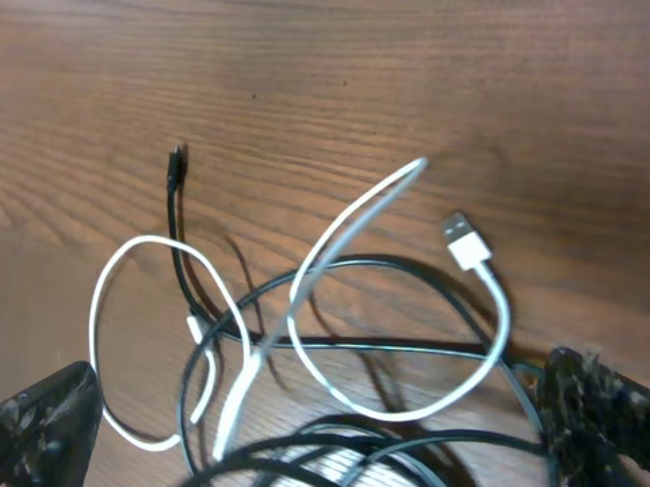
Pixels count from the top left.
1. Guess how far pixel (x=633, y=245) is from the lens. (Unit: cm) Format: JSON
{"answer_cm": 18.6}
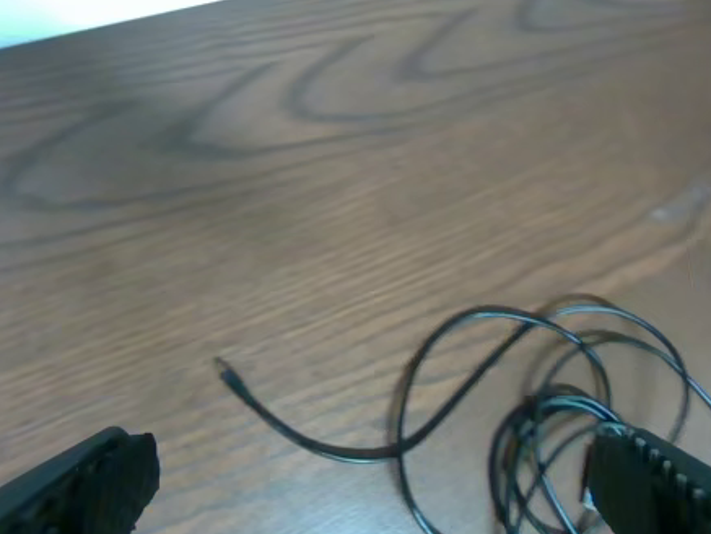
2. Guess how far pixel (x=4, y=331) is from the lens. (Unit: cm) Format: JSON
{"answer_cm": 32.4}
